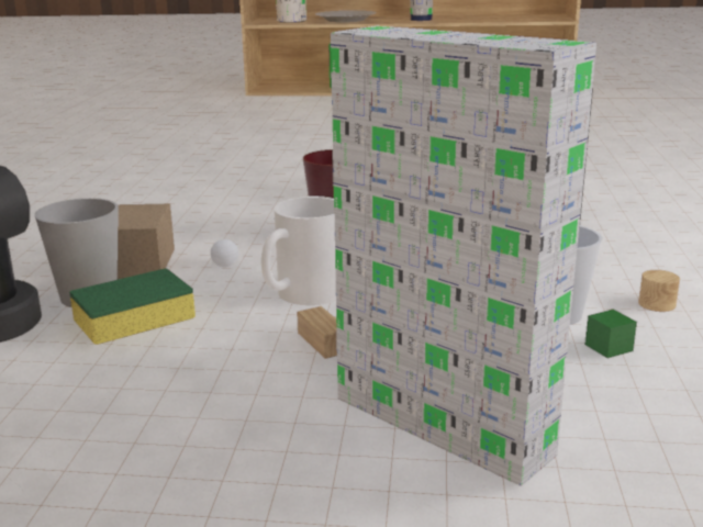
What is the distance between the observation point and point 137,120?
1.87 meters

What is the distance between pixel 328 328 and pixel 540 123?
358mm

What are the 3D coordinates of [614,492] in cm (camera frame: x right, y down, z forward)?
(19.5, 17.0, 63.1)

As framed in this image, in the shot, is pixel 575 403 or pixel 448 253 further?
pixel 575 403

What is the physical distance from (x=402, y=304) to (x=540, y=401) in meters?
0.13

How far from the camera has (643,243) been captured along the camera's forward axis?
3.649 ft

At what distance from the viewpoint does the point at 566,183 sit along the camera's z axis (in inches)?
22.45

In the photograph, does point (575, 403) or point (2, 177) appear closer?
point (575, 403)

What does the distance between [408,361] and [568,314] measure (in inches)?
5.25

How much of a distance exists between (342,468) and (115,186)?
2.880 ft

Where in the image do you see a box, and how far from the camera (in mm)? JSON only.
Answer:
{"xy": [458, 234], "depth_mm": 607}

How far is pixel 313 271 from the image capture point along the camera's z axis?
3.040 ft

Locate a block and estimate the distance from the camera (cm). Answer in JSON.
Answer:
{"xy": [611, 333], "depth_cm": 81.2}

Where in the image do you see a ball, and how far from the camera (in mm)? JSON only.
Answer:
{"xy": [224, 253], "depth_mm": 1030}

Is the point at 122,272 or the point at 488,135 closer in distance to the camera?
the point at 488,135

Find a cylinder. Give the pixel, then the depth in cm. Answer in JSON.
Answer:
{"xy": [659, 290], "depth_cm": 90.8}

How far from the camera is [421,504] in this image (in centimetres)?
61.8

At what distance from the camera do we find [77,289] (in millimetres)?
901

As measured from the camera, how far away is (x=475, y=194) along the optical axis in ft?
1.93

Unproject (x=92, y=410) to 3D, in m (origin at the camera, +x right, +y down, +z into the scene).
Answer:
(-0.230, 0.131, 0.740)

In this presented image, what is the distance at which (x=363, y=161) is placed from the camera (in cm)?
65.0
